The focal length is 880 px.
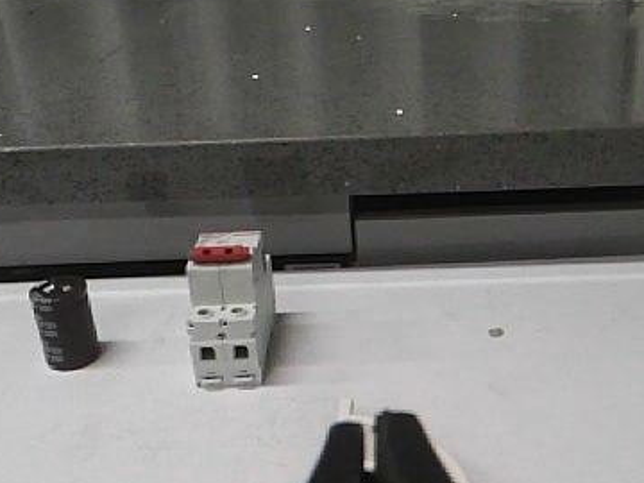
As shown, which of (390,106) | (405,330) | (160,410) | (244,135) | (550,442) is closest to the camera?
(550,442)

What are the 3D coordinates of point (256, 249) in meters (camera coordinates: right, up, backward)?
(-0.035, -0.004, -0.481)

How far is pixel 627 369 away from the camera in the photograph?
1.529 ft

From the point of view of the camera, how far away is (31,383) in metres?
0.494

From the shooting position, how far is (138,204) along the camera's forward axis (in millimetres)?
578

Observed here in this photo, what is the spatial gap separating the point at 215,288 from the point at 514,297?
192 mm

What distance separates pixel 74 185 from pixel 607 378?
345 mm

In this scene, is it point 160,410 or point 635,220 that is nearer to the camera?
point 160,410

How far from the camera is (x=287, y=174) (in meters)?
0.559

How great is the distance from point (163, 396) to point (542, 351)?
210 millimetres

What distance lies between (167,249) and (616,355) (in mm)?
296

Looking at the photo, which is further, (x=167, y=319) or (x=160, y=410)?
(x=167, y=319)

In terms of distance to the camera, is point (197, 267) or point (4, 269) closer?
point (197, 267)

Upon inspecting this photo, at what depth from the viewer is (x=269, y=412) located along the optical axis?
45.6cm

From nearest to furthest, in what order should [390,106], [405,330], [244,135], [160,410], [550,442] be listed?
[550,442], [160,410], [405,330], [244,135], [390,106]

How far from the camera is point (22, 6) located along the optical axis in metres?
1.074

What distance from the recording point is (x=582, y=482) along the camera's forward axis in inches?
15.29

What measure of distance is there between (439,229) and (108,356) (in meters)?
0.229

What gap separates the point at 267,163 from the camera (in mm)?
557

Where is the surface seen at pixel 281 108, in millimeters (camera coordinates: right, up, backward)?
(-28, 93, -616)

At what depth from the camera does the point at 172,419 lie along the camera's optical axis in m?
0.457

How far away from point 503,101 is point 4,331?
1.157ft

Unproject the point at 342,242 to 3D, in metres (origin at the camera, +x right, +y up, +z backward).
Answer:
(0.014, -0.001, -0.603)
